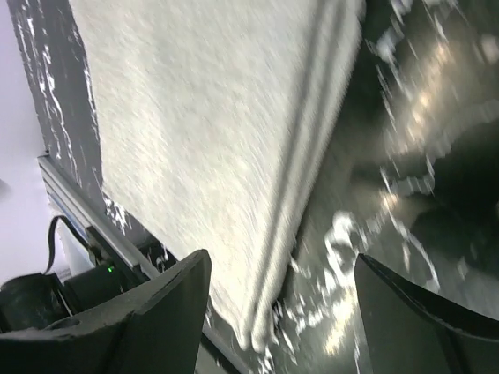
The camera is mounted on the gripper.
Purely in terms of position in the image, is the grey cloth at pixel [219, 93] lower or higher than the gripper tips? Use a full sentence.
In the image, the grey cloth at pixel [219, 93] appears higher than the gripper tips.

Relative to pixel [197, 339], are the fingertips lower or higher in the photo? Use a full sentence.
In the photo, the fingertips appear higher than pixel [197, 339].

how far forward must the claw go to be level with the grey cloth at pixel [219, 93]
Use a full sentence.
The grey cloth at pixel [219, 93] lies ahead of the gripper tips, along the gripper axis, by 103 millimeters.

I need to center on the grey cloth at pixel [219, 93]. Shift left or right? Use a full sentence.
To grasp the grey cloth at pixel [219, 93], the jaws have to slide left.

